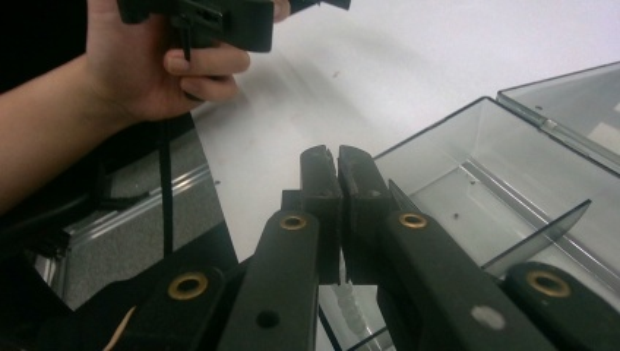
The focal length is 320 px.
estimated depth of pixel 474,218	16 cm
estimated depth of pixel 149,145	127 cm
estimated depth of pixel 277,31	36 cm
estimated depth of pixel 84,280	107 cm
estimated depth of pixel 528,44	24 cm
estimated depth of pixel 543,54	23 cm
